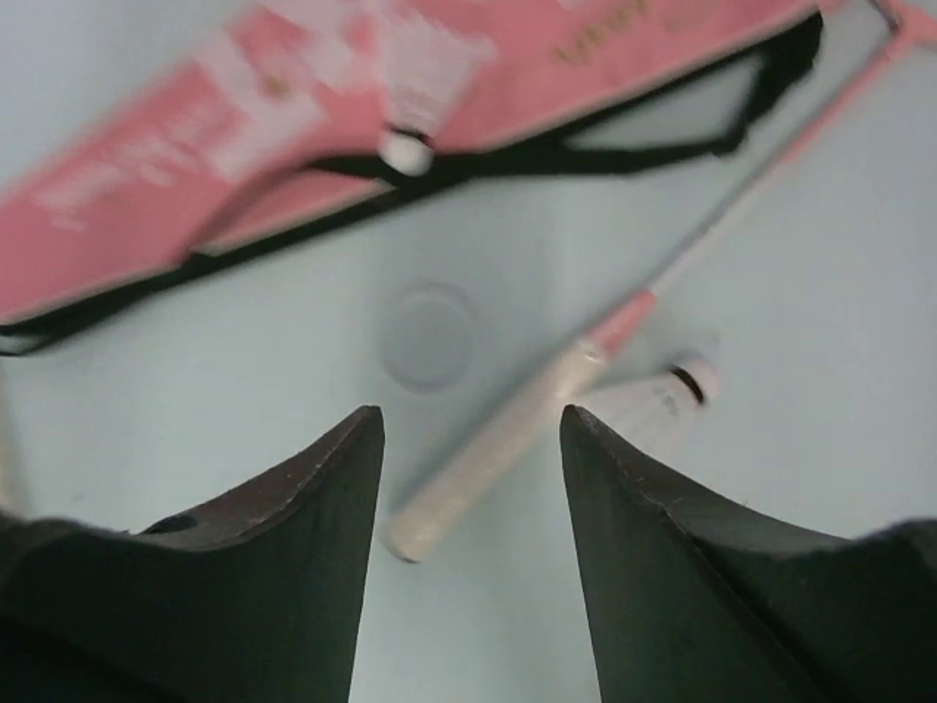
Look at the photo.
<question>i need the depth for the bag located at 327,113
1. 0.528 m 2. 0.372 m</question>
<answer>2.</answer>
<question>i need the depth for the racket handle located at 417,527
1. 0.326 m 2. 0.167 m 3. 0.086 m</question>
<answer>1.</answer>
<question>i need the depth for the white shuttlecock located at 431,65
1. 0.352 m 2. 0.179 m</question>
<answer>1.</answer>
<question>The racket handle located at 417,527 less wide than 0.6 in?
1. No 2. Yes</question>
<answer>1.</answer>
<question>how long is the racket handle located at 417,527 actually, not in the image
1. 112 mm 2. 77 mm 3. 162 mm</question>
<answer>3.</answer>
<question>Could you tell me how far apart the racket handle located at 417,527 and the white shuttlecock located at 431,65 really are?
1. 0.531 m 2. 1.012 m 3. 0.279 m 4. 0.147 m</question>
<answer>3.</answer>
